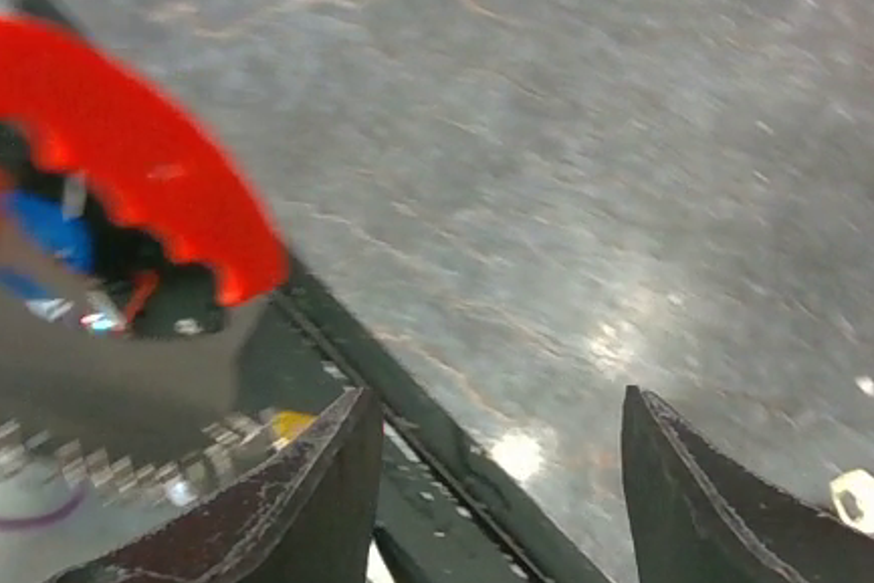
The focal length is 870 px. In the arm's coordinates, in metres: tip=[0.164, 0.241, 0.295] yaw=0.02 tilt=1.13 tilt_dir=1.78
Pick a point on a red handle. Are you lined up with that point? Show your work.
Red handle: at (103, 156)
Going straight down, the gripper lands at: (723, 461)
Error right in the picture ≈ -0.091 m
Error up in the picture ≈ 0.059 m
Picture right, in the arm's axes = (cos(yaw), sin(yaw)) = (cos(0.02), sin(0.02)) = (1.000, 0.020)
Picture up, in the arm's axes = (-sin(yaw), cos(yaw)) = (-0.020, 1.000)
Move = error right × picture right + error up × picture up = -0.091 × (1.000, 0.020) + 0.059 × (-0.020, 1.000) = (-0.092, 0.057) m
Goal = tip + move = (0.164, 0.241) + (-0.092, 0.057) = (0.072, 0.298) m
Distance to move = √((-0.092)² + 0.057²) = 0.108 m
Lined up (within 0.02 m)? 0.108 ≥ 0.02, so no
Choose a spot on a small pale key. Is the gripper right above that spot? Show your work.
Small pale key: at (864, 499)
Going straight down, the gripper lands at: (723, 461)
Error right in the picture ≈ 0.062 m
Error up in the picture ≈ -0.018 m
Picture right, in the arm's axes = (cos(yaw), sin(yaw)) = (cos(0.02), sin(0.02)) = (1.000, 0.020)
Picture up, in the arm's axes = (-sin(yaw), cos(yaw)) = (-0.020, 1.000)
Move = error right × picture right + error up × picture up = 0.062 × (1.000, 0.020) + (-0.018) × (-0.020, 1.000) = (0.062, -0.017) m
Goal = tip + move = (0.164, 0.241) + (0.062, -0.017) = (0.226, 0.224) m
Distance to move = √(0.062² + (-0.017)²) = 0.064 m
Lined up (within 0.02 m)? 0.064 ≥ 0.02, so no
